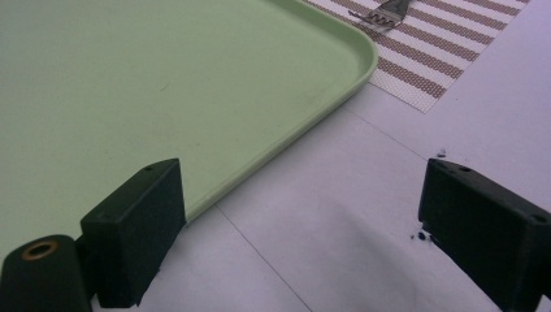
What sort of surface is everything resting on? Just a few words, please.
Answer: A white tabletop with seam lines
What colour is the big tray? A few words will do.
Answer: Pale green
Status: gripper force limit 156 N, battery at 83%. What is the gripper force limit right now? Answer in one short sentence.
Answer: The gripper force limit is 156 N.
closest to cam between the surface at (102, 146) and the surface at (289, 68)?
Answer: The surface at (102, 146)
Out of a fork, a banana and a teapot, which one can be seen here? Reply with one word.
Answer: Fork
